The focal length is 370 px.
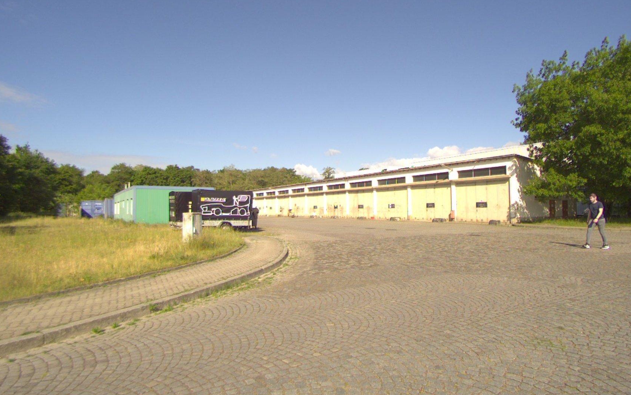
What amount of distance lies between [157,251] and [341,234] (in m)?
11.0

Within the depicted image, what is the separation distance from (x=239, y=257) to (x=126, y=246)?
3294 millimetres

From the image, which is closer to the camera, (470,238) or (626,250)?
(626,250)

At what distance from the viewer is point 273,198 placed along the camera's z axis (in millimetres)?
73798

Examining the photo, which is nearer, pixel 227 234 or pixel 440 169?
pixel 227 234

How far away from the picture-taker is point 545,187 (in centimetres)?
2784

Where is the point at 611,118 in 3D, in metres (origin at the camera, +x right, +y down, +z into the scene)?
(21.06, -5.42, 26.72)

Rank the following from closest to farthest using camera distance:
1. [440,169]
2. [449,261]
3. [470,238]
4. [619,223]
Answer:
[449,261] < [470,238] < [619,223] < [440,169]

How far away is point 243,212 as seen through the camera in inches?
809

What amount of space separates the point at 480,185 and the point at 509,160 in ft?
11.2

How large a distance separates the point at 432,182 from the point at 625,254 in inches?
1123

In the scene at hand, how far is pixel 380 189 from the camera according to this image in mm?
45946

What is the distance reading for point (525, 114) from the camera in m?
31.3

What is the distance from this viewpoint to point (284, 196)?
69.5m

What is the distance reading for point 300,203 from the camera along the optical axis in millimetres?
63888

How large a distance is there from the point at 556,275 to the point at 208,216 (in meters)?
16.1

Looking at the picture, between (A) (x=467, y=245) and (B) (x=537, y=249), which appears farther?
(A) (x=467, y=245)

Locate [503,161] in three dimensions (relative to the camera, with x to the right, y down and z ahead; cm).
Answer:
(1623, -295, 3215)

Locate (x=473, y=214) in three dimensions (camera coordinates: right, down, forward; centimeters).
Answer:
(1475, 156, 3473)

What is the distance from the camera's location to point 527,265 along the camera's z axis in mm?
9199

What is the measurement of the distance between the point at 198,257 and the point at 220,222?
29.2ft

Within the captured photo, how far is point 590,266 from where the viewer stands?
8800mm

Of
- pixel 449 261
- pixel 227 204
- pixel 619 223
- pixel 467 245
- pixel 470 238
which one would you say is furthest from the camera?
pixel 619 223
